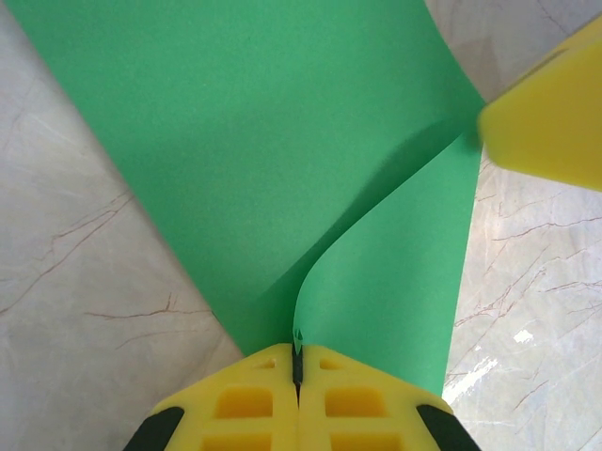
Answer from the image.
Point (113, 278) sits 79 mm from the camera.
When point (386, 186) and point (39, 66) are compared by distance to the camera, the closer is point (39, 66).
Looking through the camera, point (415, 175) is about 102 mm away.
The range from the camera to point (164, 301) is 83 mm.
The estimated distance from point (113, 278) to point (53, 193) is 21 mm.
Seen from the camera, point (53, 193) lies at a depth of 74 mm.
